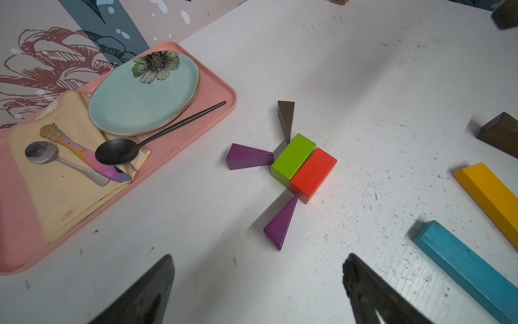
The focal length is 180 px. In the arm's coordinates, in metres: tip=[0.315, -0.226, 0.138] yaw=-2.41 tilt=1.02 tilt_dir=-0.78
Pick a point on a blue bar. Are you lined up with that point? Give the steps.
Blue bar: at (457, 259)
Where the gripper would land, going straight down: (268, 269)
Gap right in the image ≈ 0.189 m
Gap up in the image ≈ 0.007 m
Image right, in the arm's axes = (cos(yaw), sin(yaw)) = (cos(-2.41), sin(-2.41)) = (-0.744, -0.668)
Image up, in the arm's axes = (-sin(yaw), cos(yaw)) = (0.668, -0.744)
Move = gap right × image right + gap up × image up = 0.189 × (-0.744, -0.668) + 0.007 × (0.668, -0.744) = (-0.136, -0.131) m
Target = tip + move = (0.315, -0.226) + (-0.136, -0.131) = (0.179, -0.357) m
Length of the move = √((-0.136)² + (-0.131)²) = 0.189 m
Lined up (within 0.02 m)? 0.189 ≥ 0.02, so no
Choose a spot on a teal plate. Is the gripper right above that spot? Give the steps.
Teal plate: at (146, 92)
Where the gripper would land, going straight down: (268, 269)
Gap right in the image ≈ -0.221 m
Gap up in the image ≈ 0.272 m
Image right, in the arm's axes = (cos(yaw), sin(yaw)) = (cos(-2.41), sin(-2.41)) = (-0.744, -0.668)
Image up, in the arm's axes = (-sin(yaw), cos(yaw)) = (0.668, -0.744)
Move = gap right × image right + gap up × image up = -0.221 × (-0.744, -0.668) + 0.272 × (0.668, -0.744) = (0.346, -0.055) m
Target = tip + move = (0.315, -0.226) + (0.346, -0.055) = (0.661, -0.281) m
Length of the move = √(0.346² + (-0.055)²) = 0.350 m
Lined up (within 0.02 m)? 0.350 ≥ 0.02, so no
